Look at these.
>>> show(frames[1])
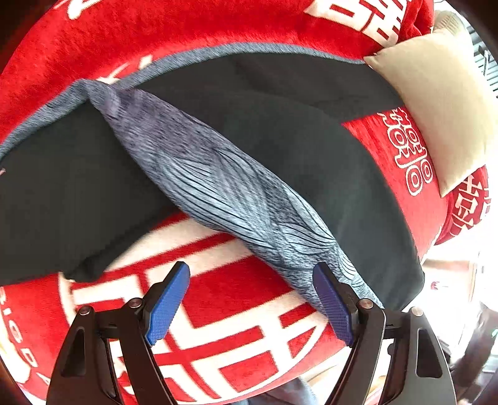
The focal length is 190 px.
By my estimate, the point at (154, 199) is 0.137 m from the camera.
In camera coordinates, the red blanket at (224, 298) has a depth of 0.140 m.
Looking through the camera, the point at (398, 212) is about 0.183 m away.
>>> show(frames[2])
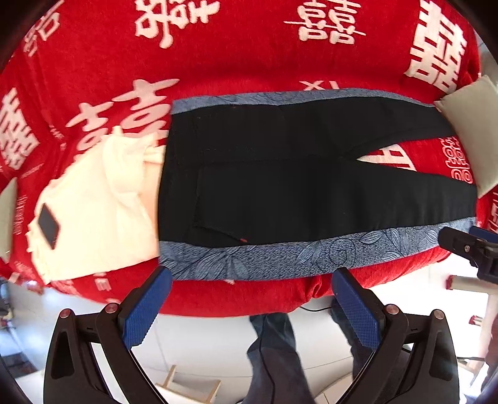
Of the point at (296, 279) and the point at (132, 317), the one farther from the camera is the point at (296, 279).
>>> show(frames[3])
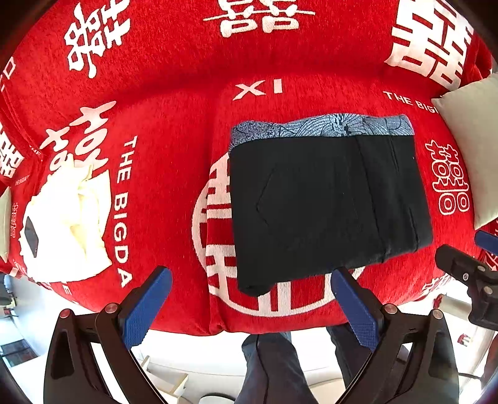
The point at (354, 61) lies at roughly 0.261 m from the camera.
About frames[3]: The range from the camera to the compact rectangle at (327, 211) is 0.185 m.
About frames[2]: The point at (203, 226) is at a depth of 0.274 m.
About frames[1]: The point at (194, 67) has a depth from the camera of 0.165 m.
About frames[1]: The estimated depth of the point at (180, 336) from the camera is 0.127 m.
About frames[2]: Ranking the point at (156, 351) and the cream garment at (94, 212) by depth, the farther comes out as the point at (156, 351).
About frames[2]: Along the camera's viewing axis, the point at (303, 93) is 0.364 m out.
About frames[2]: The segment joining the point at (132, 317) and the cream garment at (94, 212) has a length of 0.368 m.
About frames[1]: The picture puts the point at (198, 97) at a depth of 0.152 m.
